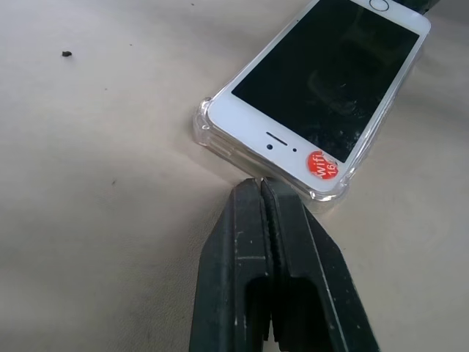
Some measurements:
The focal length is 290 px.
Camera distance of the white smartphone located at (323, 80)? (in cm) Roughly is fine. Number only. 12
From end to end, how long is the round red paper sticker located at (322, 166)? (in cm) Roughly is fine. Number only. 1
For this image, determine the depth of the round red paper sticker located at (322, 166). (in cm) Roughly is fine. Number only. 10
